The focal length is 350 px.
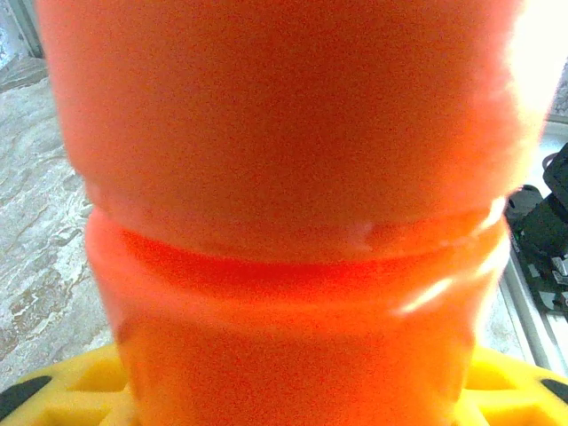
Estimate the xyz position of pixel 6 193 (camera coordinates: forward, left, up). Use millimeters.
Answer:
(393, 321, 22)

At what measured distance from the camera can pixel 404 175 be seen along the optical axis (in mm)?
45

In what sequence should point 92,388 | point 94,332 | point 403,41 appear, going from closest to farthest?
point 403,41, point 92,388, point 94,332

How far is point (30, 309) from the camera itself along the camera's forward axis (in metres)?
0.318

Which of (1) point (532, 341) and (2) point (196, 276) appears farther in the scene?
(1) point (532, 341)

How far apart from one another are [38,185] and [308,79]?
18.51 inches

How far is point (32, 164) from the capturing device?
16.66 inches

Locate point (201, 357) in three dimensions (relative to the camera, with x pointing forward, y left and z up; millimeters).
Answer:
(48, 12, -20)

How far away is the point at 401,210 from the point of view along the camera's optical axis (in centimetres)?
4.8

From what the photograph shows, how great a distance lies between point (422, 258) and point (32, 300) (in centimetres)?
38.3

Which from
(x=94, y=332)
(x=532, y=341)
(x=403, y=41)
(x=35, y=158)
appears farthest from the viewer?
(x=35, y=158)

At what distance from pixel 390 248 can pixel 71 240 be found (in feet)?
1.313

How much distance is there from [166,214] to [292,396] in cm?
3.1

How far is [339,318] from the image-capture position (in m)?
0.047

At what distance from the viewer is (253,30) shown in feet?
0.122

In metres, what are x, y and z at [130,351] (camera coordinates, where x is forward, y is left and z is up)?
(0.055, 0.025, -0.022)

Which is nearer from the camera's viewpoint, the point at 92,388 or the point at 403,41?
the point at 403,41

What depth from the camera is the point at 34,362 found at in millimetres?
292

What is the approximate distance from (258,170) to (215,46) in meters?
0.015

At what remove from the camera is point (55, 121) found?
0.476 meters

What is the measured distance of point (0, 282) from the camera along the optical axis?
32.9cm

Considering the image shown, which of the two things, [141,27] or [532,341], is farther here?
[532,341]
